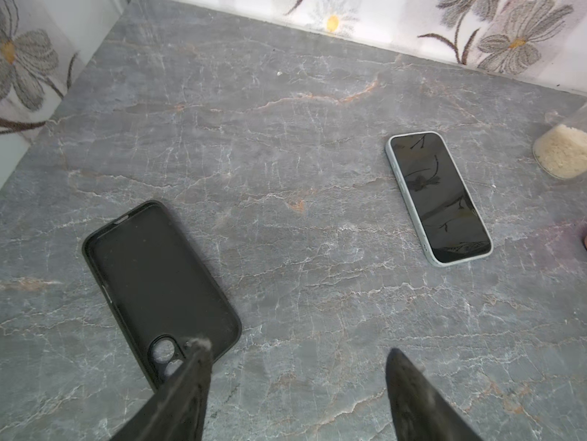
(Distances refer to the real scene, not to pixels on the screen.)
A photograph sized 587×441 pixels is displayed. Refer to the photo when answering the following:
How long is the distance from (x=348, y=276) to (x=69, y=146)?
1.033ft

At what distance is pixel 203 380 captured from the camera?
0.290ft

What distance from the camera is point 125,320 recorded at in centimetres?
20.5

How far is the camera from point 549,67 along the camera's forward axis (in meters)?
0.390

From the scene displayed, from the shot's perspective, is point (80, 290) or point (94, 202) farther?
point (94, 202)

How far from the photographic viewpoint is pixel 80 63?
33.4 cm

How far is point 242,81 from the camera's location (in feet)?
1.042

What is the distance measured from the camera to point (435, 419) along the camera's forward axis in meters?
0.062

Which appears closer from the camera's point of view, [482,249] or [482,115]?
[482,249]

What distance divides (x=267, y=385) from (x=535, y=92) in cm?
52.8

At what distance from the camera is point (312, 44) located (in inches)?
14.00

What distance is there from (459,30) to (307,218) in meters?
0.380

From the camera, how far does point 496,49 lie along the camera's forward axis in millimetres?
381

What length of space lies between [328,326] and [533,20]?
19.45 inches

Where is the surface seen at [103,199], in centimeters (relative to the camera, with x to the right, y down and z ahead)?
(-18.6, -2.0, 24.5)

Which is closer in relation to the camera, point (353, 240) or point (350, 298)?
point (350, 298)

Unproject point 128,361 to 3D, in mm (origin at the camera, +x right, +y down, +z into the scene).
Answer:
(-131, 105, 199)
